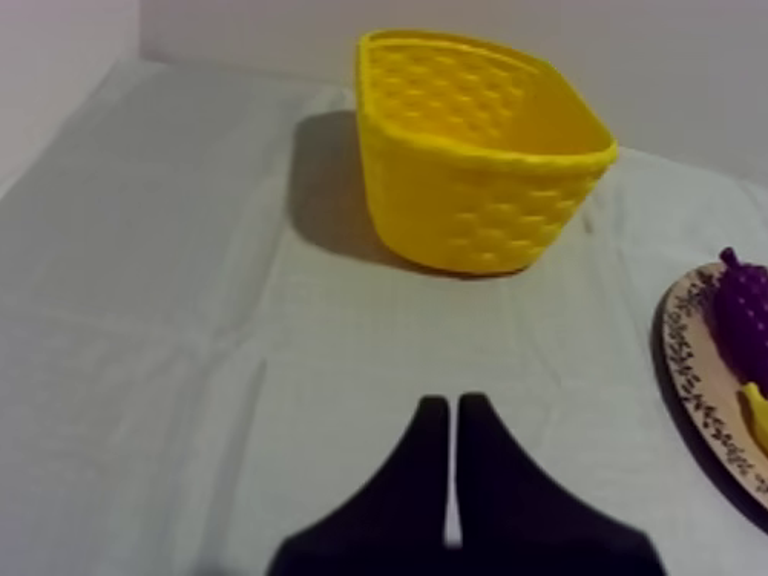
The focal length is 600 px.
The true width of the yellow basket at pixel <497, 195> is eighteen centimetres.
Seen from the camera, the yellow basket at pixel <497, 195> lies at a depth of thirty-eight centimetres.
